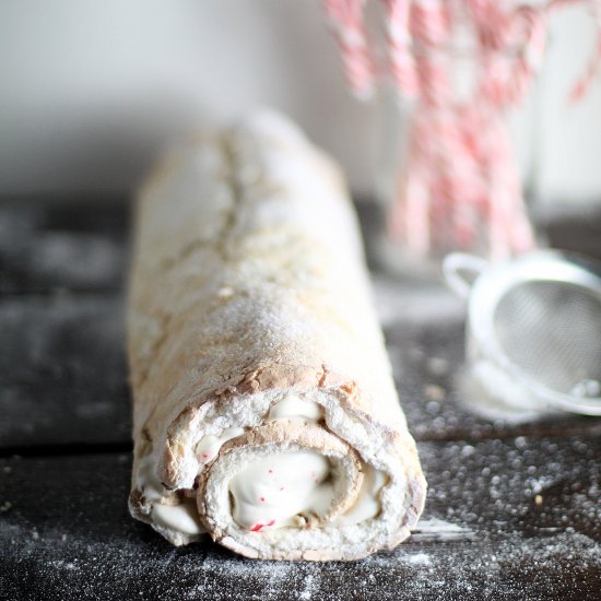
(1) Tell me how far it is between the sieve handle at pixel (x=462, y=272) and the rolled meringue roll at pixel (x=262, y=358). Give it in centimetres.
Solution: 21.3 cm
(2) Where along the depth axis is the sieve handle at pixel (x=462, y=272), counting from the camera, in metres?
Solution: 0.665 m
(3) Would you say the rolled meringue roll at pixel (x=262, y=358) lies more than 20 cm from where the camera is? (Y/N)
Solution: Y
